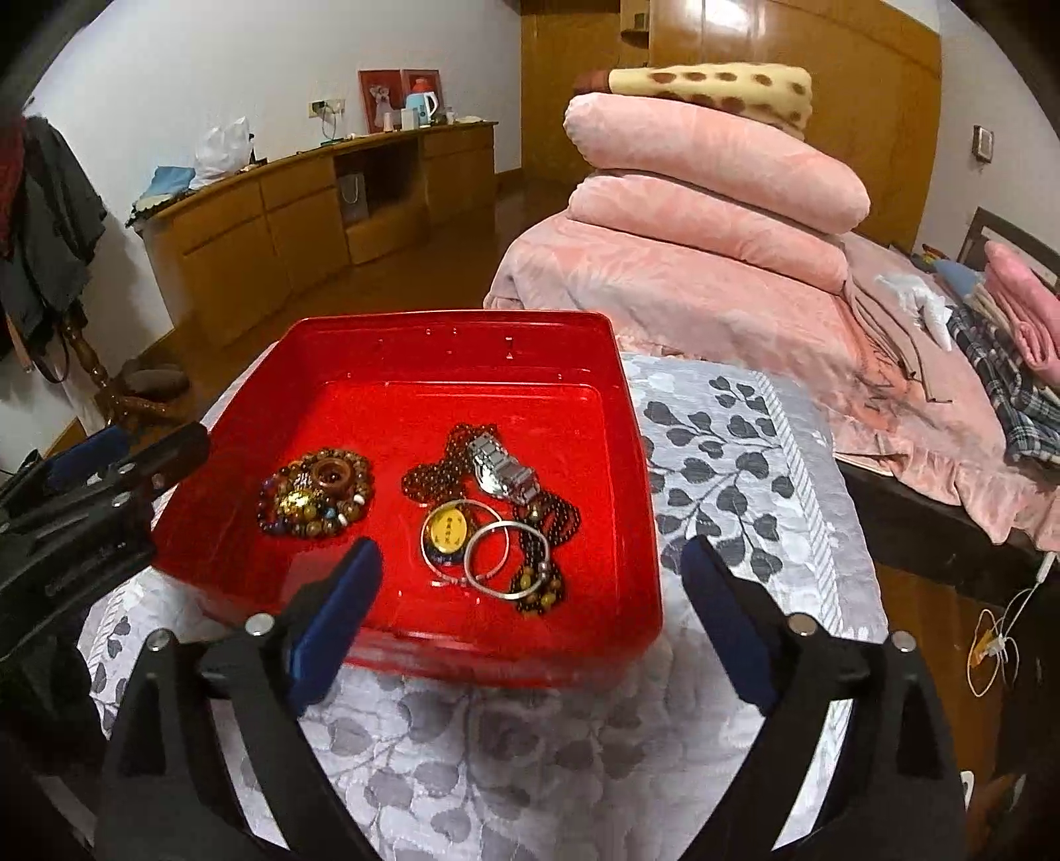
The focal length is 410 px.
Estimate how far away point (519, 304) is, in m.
0.75
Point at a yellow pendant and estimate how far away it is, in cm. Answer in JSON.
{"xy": [449, 530], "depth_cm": 22.3}
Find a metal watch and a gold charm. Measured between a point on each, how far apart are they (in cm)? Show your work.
Metal watch: pixel (501, 467), depth: about 23.9 cm
Gold charm: pixel (318, 491), depth: about 22.9 cm
Gap across the image: about 11.6 cm
Depth gap = 23.9 - 22.9 = 1.0 cm
Total distance = sqrt(gap across the image^2 + depth gap^2) = sqrt(11.6^2 + 1.0^2) = 11.6 cm
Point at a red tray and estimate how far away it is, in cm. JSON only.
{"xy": [636, 464], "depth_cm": 19.2}
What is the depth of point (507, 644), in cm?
18.4
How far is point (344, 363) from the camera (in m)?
0.32
